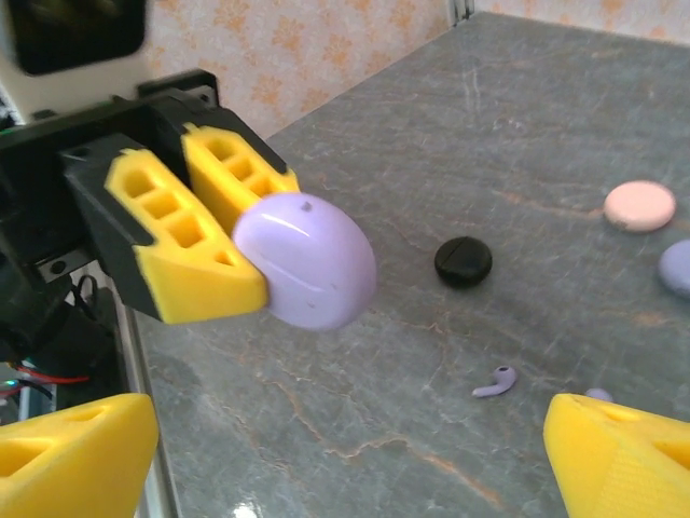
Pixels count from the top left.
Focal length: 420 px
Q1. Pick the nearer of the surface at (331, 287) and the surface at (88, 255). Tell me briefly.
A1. The surface at (331, 287), it seems.

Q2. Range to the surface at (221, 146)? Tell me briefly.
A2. Somewhere near 157 mm.

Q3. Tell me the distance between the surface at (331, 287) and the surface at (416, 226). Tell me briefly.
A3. They're about 319 mm apart.

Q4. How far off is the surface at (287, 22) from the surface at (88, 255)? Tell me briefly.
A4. They're about 623 mm apart.

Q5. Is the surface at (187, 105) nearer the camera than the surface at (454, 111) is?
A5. Yes.

